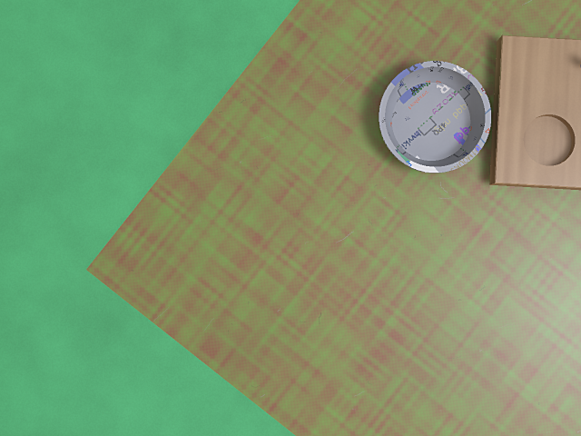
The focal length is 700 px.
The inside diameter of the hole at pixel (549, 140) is 29 mm.
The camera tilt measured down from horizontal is 86°.
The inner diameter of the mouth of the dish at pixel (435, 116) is 55 mm.
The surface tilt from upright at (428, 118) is 90°.
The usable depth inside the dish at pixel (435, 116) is 16 mm.
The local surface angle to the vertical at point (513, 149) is 90°.
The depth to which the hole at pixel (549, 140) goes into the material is 6 mm.
